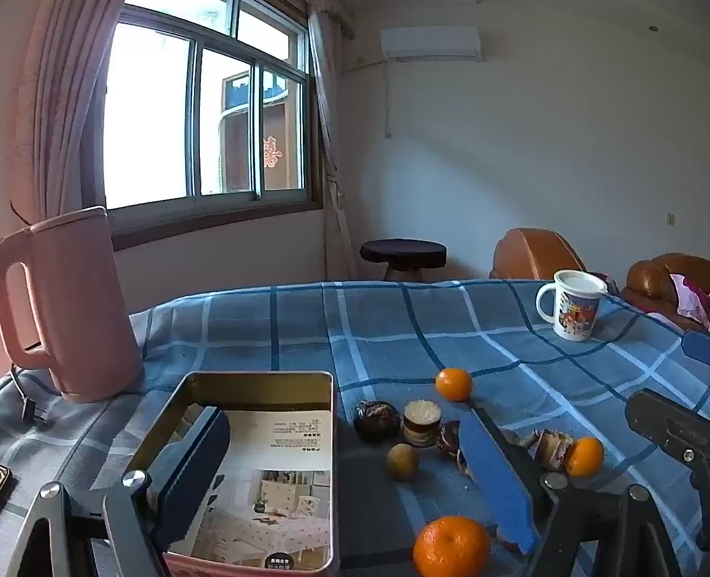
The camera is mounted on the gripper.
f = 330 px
[INFO] depth to the open pink tin box at x=253, y=575 (m): 0.1
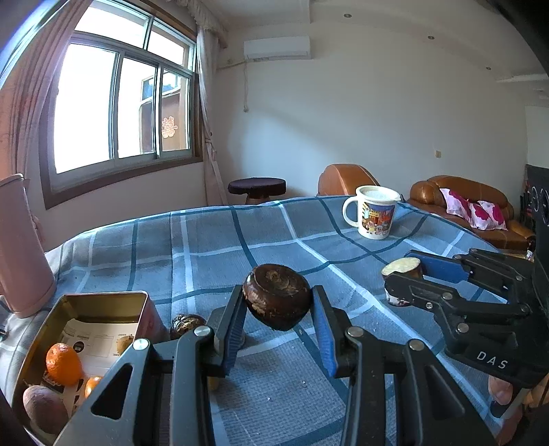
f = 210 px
[INFO] depth to the point at x=232, y=230 (m): 0.4
